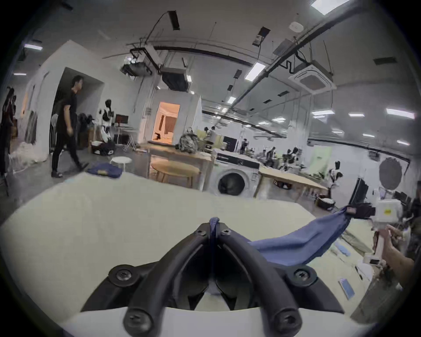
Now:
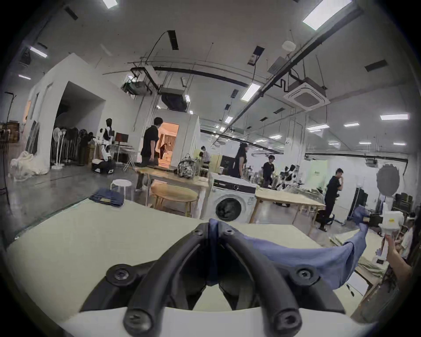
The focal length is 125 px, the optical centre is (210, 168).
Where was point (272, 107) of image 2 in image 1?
[276, 89]
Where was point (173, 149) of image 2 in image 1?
[174, 130]
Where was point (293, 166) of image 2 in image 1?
[295, 148]
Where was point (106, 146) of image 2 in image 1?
[105, 127]
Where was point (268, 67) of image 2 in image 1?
[274, 48]
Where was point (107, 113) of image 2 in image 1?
[107, 96]
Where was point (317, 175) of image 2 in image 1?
[320, 160]
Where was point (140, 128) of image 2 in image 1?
[140, 108]
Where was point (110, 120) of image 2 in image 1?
[109, 101]
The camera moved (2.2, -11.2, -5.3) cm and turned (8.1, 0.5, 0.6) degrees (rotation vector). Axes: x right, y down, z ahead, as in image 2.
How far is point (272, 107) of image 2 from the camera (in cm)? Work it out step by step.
In image 1: (276, 89)
Lens distortion: too large to triangulate
Depth by eye ≈ 683.9 cm
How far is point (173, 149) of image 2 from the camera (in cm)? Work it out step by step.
In image 1: (174, 130)
Lens distortion: small
With the camera's turn undone = (174, 130) rotated by (-8.1, -0.5, -0.6) degrees = (174, 149)
Parallax in x = 174 − 173 = 1 px, too small to triangulate
Depth by eye ≈ 627.1 cm
